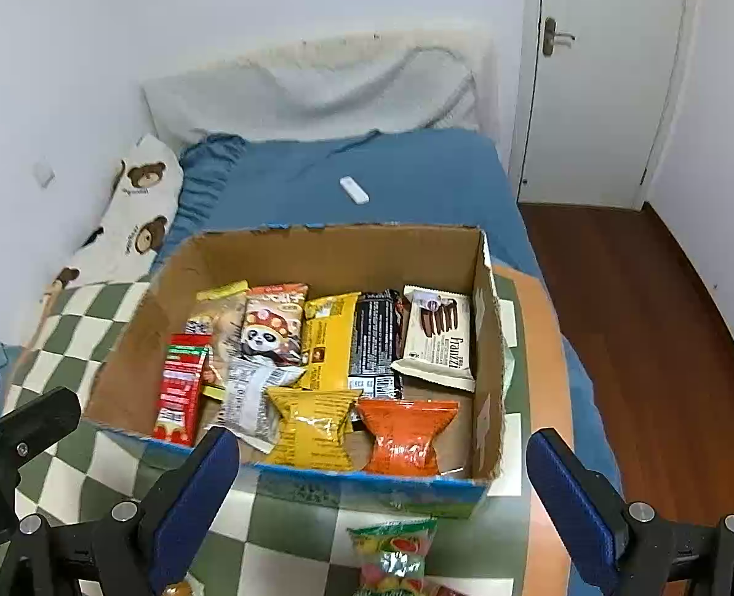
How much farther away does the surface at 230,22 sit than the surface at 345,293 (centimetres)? 78.0 centimetres
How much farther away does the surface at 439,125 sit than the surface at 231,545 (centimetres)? 123.4 centimetres
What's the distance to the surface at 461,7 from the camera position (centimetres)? 117.9 centimetres
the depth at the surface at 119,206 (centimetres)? 118.4 centimetres
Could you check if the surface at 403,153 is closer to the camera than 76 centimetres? No
